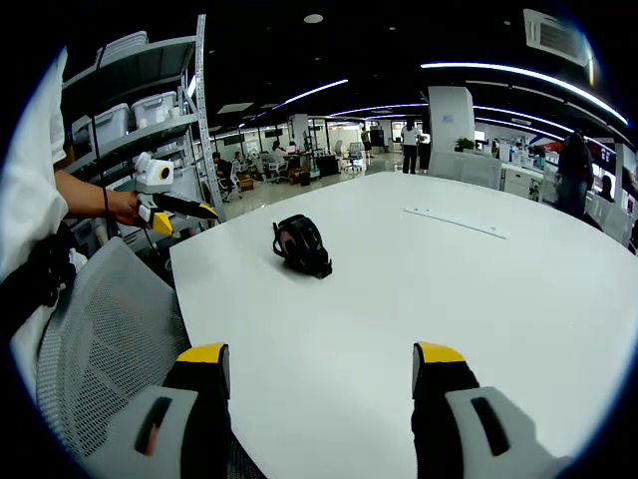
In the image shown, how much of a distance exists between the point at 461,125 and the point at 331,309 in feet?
17.570

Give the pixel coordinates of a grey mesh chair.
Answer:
(89, 338)

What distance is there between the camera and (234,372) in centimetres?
18.6

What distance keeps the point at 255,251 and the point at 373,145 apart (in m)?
5.634

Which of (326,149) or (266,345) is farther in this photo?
(326,149)

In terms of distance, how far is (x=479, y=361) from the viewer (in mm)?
151

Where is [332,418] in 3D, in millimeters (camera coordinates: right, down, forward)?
(9, 149, 138)

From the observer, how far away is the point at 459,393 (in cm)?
7.3

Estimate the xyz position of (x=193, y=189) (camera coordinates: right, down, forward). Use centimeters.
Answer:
(-78.2, -34.9, 108.1)

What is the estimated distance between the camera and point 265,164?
519.2 centimetres

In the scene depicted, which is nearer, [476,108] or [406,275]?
[406,275]

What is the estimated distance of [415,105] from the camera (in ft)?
14.475

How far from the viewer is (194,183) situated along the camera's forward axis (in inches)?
42.48

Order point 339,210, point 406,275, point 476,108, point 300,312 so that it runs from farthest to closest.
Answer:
point 476,108 → point 339,210 → point 406,275 → point 300,312

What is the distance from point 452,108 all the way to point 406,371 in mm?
5517

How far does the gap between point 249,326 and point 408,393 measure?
0.203 metres

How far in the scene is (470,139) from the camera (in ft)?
11.338

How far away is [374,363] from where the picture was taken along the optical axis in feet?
0.608
